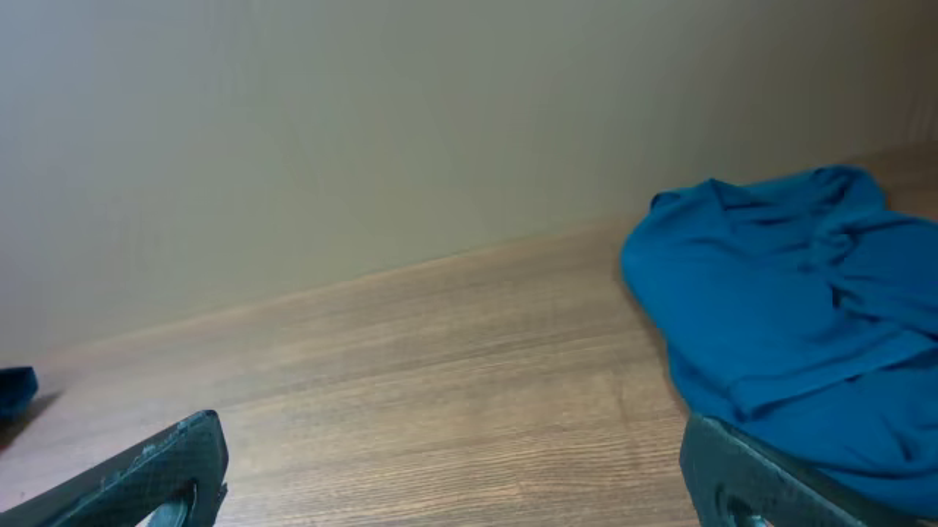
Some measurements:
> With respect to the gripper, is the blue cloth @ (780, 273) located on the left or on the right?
right
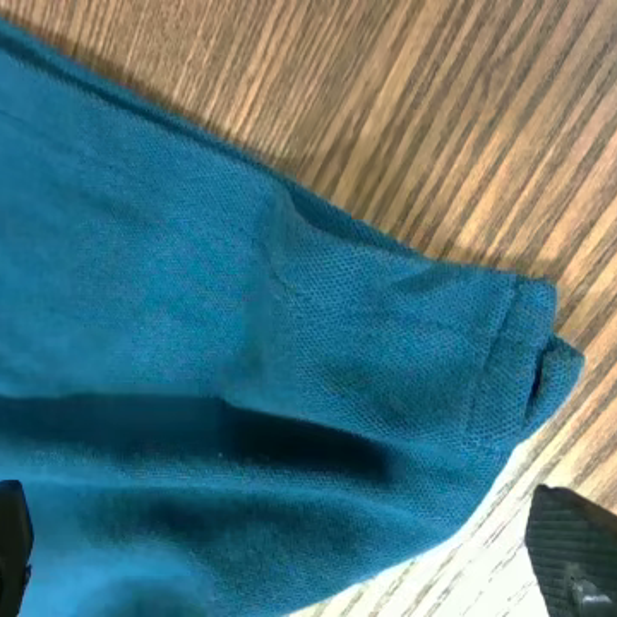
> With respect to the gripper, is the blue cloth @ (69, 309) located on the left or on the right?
left
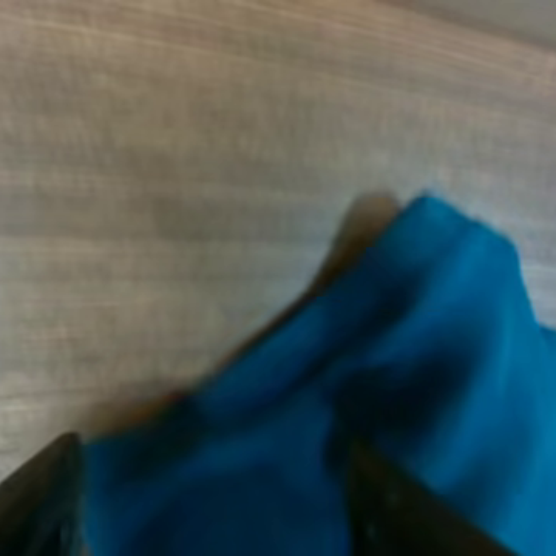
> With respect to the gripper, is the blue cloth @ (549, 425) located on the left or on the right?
right
